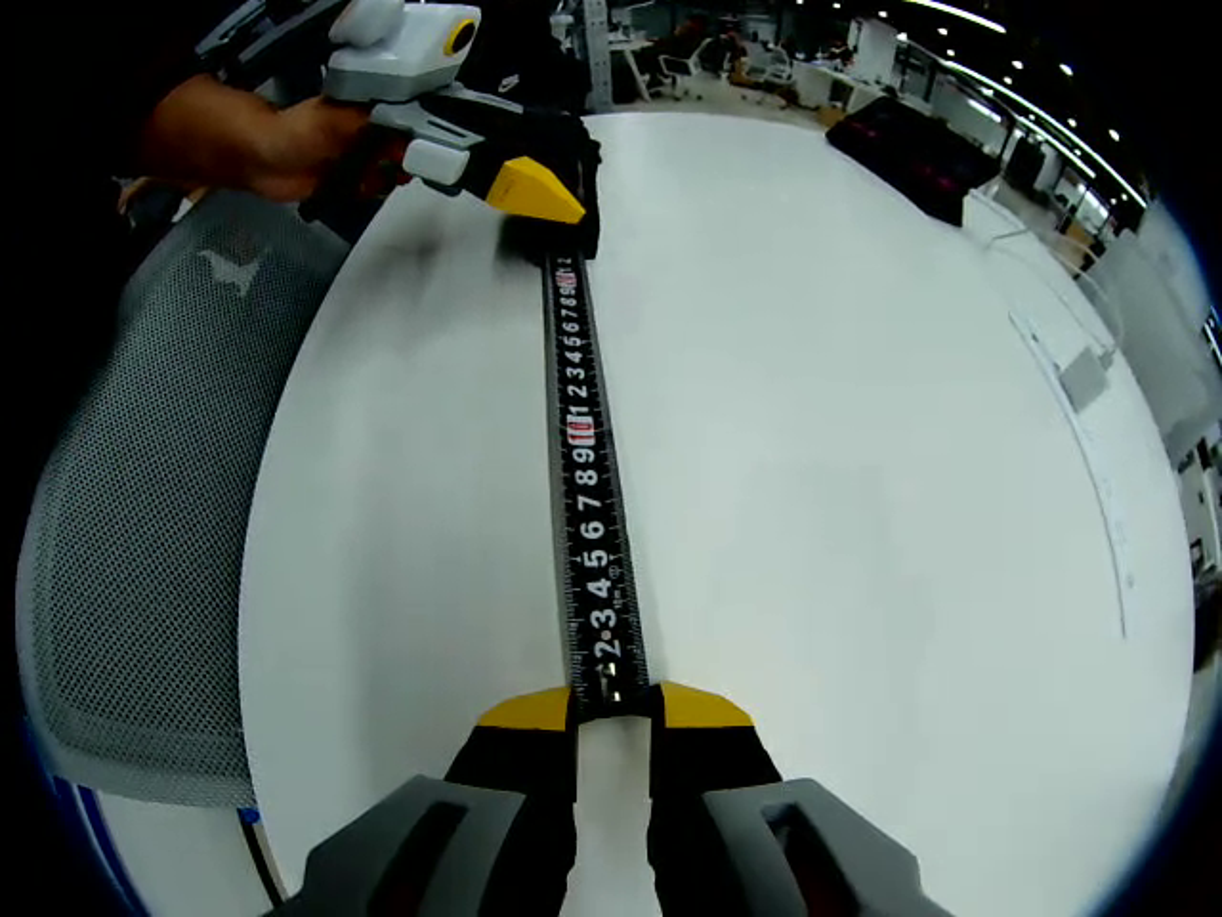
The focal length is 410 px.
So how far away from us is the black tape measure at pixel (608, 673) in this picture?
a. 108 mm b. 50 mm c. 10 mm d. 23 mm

a. 108 mm

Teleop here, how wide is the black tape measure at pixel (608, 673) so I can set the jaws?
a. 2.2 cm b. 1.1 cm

a. 2.2 cm

